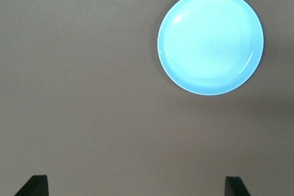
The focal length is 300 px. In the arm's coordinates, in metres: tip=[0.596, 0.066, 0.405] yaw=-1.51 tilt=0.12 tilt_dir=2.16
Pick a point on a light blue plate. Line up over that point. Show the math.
Light blue plate: at (211, 42)
Where the gripper would land: (172, 80)
Offset right in the image ~ 0.070 m
Offset up in the image ~ 0.071 m
Image right, in the arm's axes = (cos(yaw), sin(yaw)) = (cos(-1.51), sin(-1.51)) = (0.061, -0.998)
Image up, in the arm's axes = (-sin(yaw), cos(yaw)) = (0.998, 0.061)
Move = offset right * image right + offset up * image up = 0.070 * (0.061, -0.998) + 0.071 * (0.998, 0.061) = (0.075, -0.066) m
New position = tip + move = (0.596, 0.066) + (0.075, -0.066) = (0.671, 0.000) m
Length of the move = sqrt(0.075**2 + (-0.066)**2) = 0.100 m
Lined up before the move (within 0.02 m)? 0.100 >= 0.02, so no
